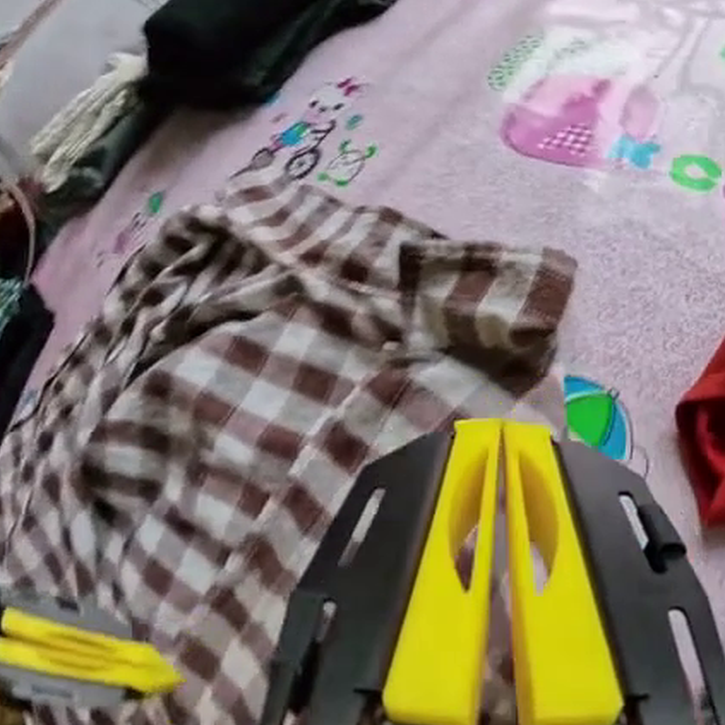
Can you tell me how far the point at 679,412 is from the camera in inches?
8.36

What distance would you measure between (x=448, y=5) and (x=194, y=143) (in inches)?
15.73

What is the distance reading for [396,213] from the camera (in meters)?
0.384

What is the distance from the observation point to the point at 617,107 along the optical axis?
1.081ft

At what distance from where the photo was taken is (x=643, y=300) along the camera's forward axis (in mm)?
258

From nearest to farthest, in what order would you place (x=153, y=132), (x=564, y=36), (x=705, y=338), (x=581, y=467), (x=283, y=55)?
1. (x=581, y=467)
2. (x=705, y=338)
3. (x=564, y=36)
4. (x=283, y=55)
5. (x=153, y=132)

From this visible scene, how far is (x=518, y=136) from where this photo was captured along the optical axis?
1.195ft

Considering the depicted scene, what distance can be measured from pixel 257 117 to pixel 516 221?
0.436 meters

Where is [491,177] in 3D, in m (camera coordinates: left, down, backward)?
(-0.096, -0.149, -0.359)

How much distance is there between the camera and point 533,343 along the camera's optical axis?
0.260m

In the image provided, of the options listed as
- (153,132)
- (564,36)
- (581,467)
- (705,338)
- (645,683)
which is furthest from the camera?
(153,132)

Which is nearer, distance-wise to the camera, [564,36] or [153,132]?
[564,36]

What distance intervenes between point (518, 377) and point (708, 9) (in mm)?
458

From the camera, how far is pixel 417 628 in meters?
0.065

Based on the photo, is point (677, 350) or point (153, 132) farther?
point (153, 132)

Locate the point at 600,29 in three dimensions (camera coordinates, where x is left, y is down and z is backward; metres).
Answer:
(-0.214, -0.346, -0.381)

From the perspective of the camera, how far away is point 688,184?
0.273 m

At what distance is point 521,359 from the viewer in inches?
10.51

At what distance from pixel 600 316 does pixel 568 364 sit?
38mm

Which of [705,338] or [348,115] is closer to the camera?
[705,338]

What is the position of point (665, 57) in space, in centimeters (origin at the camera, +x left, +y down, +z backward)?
(-25.2, -29.1, -32.9)

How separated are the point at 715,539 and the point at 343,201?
394 millimetres

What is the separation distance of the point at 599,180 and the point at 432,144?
0.159 metres
